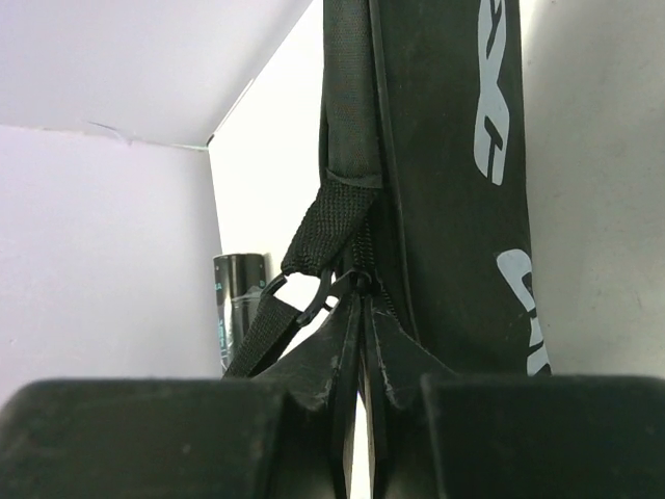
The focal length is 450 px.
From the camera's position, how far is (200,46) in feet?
1.97

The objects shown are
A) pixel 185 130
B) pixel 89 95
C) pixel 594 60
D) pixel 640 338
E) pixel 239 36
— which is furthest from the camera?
pixel 185 130

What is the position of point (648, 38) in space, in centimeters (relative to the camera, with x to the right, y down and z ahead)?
(17.9, -11.9, 23.8)

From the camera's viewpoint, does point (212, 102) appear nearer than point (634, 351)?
No

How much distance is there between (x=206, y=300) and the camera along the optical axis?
75.9 cm

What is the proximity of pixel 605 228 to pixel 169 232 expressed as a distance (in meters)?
0.66

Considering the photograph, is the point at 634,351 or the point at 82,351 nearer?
the point at 634,351

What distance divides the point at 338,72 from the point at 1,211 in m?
0.68

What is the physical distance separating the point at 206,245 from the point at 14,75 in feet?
1.12

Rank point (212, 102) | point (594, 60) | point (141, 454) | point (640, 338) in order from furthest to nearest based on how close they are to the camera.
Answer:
1. point (212, 102)
2. point (594, 60)
3. point (640, 338)
4. point (141, 454)

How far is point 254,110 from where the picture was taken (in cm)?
68.3

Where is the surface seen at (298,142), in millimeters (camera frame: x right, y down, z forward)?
(-41, -133, 569)

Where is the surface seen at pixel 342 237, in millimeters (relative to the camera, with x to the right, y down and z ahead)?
(3, -3, 132)

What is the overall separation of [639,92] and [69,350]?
2.296 feet

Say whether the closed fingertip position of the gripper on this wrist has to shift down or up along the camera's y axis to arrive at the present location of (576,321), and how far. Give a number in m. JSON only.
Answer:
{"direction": "down", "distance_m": 0.028}

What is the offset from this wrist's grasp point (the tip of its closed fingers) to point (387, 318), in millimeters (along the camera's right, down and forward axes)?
(5, 0, -32)

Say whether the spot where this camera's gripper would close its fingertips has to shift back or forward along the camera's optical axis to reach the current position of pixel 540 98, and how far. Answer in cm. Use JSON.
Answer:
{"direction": "forward", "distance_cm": 14.6}

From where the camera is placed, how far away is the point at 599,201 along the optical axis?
263mm

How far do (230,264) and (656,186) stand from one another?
48.7cm

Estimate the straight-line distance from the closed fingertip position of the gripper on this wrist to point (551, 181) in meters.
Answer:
0.21

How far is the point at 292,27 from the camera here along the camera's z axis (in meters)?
0.59

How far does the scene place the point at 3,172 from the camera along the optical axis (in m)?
0.66

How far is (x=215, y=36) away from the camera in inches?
23.28

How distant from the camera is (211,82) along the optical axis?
2.214 feet

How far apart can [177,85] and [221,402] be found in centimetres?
71.2

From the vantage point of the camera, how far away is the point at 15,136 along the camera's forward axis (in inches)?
26.75

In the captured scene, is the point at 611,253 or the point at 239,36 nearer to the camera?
the point at 611,253
